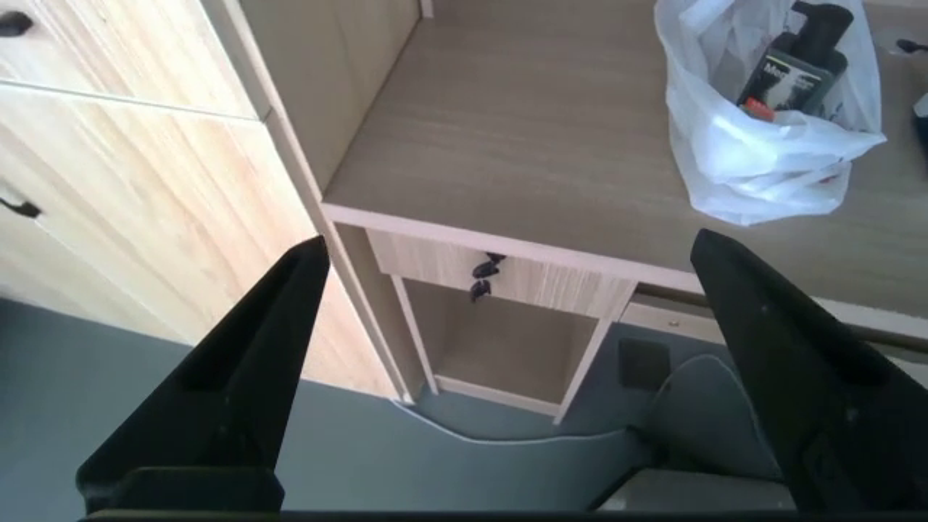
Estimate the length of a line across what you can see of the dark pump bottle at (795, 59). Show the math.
Real span ≈ 5.6 cm
Endpoints: (771, 45), (833, 82)
Apparent span = √((833 - 771)² + (82 - 45)²) = 72 px
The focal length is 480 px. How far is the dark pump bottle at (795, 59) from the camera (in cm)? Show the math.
Depth = focal length · real span / apparent span = 480 · 5.6 / 72 = 37.3 cm
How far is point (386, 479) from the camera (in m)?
0.907
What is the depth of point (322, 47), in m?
0.380
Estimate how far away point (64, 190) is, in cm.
49.8
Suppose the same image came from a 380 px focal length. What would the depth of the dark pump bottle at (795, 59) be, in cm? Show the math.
Depth = focal length · real span / apparent span = 380 · 5.6 / 72 = 29.6 cm
